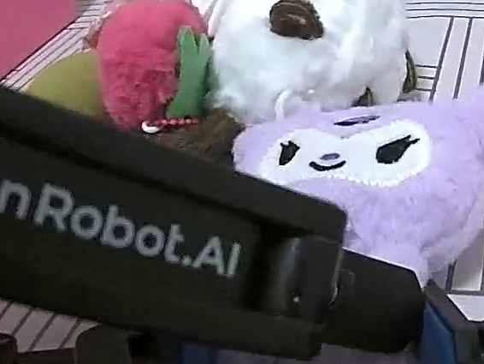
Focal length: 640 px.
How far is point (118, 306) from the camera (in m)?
0.062
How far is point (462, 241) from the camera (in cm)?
15.9
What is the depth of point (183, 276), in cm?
6.7
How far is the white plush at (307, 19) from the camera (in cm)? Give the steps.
Actual size: about 7.1 cm
Endpoints: (213, 34), (401, 5)
Apparent size = sqrt((401 - 213)^2 + (34 - 5)^2) = 190 px
Distance from the camera = focal length * actual size / apparent size = 640 * 7.1 / 190 = 23.9 cm
